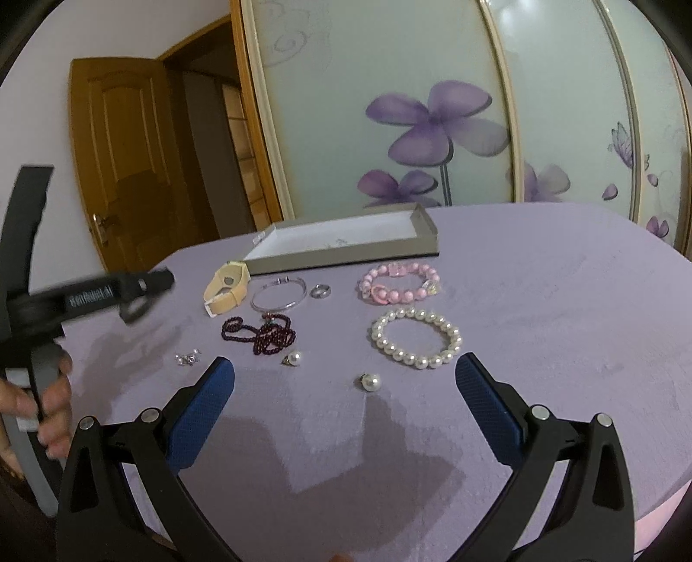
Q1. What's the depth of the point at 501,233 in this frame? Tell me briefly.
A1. I'd say 33.6 cm.

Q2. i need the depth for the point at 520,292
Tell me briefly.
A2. The point at 520,292 sits about 21.1 cm away.

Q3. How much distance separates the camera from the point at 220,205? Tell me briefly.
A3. The point at 220,205 sits about 188.6 cm away.

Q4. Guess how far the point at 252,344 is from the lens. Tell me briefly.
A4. 22.4 cm from the camera.

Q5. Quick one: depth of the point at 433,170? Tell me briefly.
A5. About 73.9 cm.

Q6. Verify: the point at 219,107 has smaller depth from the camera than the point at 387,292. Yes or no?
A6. no

